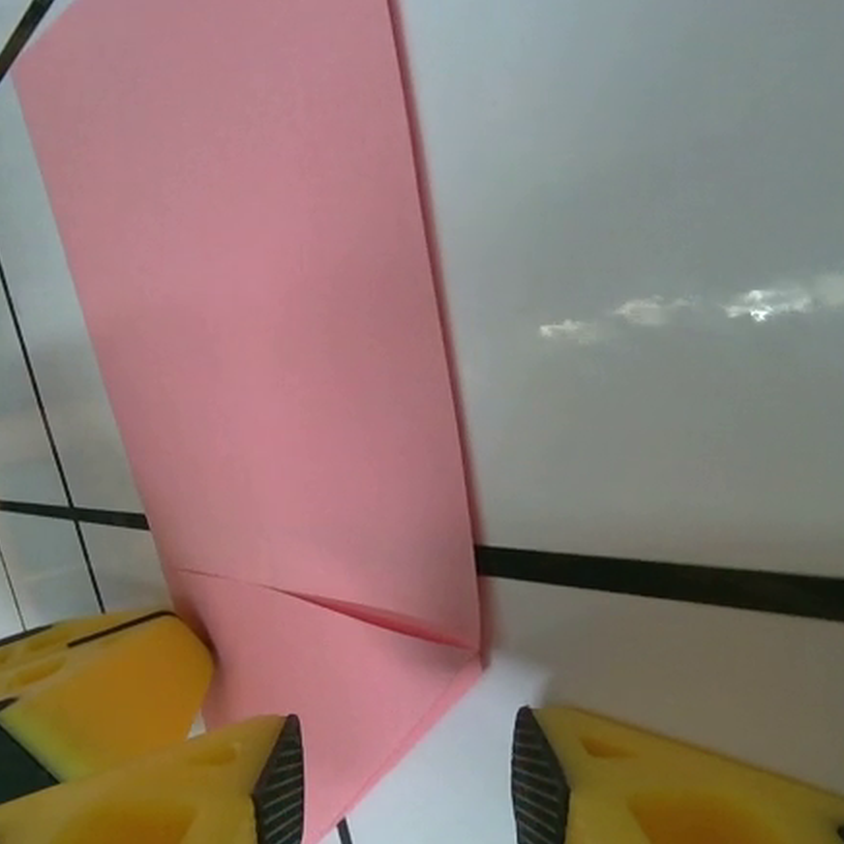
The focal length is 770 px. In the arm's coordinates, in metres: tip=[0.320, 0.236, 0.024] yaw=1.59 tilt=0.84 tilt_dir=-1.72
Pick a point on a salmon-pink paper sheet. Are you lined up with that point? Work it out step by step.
Salmon-pink paper sheet: at (223, 140)
Spot straight below the gripper: (480, 705)
Gap right in the picture ≈ -0.047 m
Gap up in the picture ≈ 0.073 m
Picture right, in the arm's axes = (cos(yaw), sin(yaw)) = (cos(1.59), sin(1.59)) = (-0.019, 1.000)
Picture up, in the arm's axes = (-sin(yaw), cos(yaw)) = (-1.000, -0.019)
Move = gap right × picture right + gap up × picture up = -0.047 × (-0.019, 1.000) + 0.073 × (-1.000, -0.019) = (-0.072, -0.048) m
New position = tip + move = (0.320, 0.236) + (-0.072, -0.048) = (0.248, 0.188) m
Distance to move = √((-0.072)² + (-0.048)²) = 0.087 m
Lined up (within 0.02 m)? 0.087 ≥ 0.02, so no
